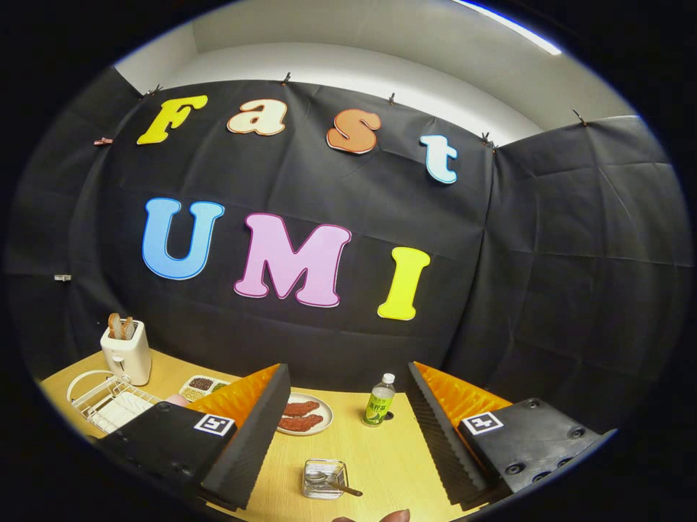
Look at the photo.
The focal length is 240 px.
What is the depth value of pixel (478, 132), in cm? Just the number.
91.1

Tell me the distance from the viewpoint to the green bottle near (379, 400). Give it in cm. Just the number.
47.4

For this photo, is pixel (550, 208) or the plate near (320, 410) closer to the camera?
plate near (320, 410)

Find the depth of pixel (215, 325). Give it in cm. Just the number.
69.4

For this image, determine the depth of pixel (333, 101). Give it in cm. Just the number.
75.0

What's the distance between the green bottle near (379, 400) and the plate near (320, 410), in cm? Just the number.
18.4

